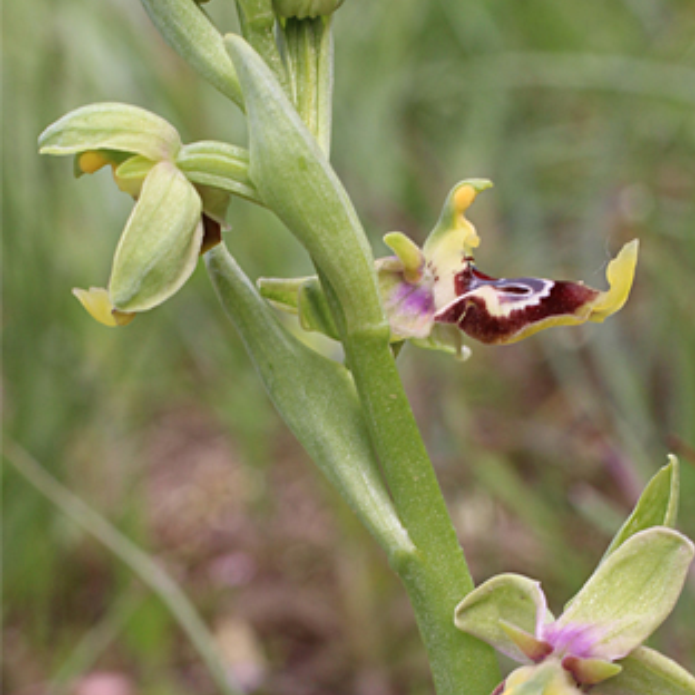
Q1. How far should the jaws open to grab the hairy flower lip at [480, 292]?
A1. 0.012 metres

Q2. How long does the hairy flower lip at [480, 292] measure from end to end?
A2. 0.018 metres

Q3. Estimate how far from the lens the small orchid flower at [571, 691] is.
A3. 0.121 metres

